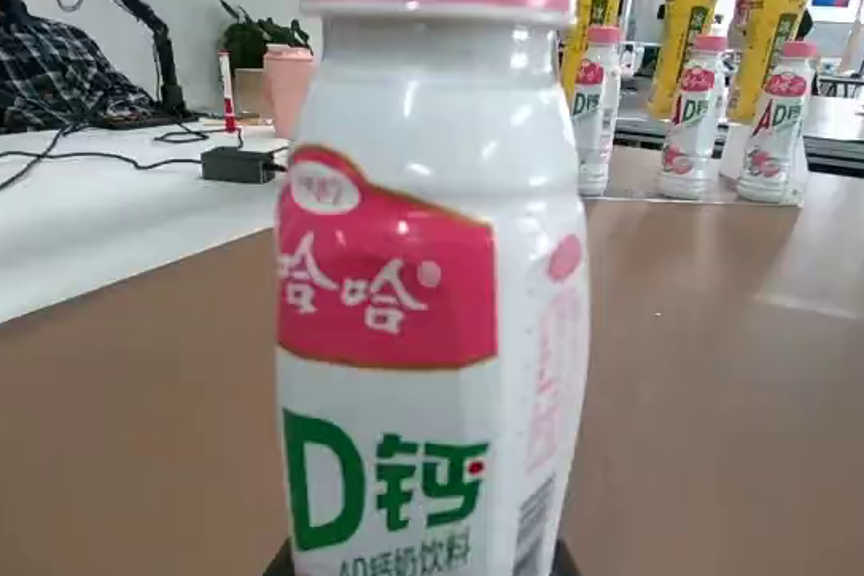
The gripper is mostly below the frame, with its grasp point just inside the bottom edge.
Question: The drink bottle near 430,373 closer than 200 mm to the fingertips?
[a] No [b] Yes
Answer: [b]

